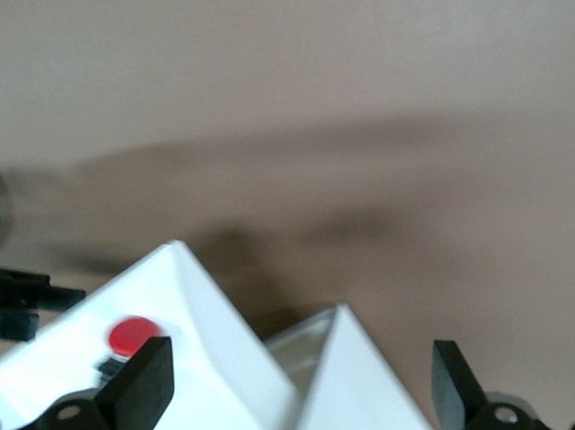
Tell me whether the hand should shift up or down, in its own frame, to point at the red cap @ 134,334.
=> The gripper should go down.
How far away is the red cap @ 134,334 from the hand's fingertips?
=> I'd put it at 24.2 centimeters.
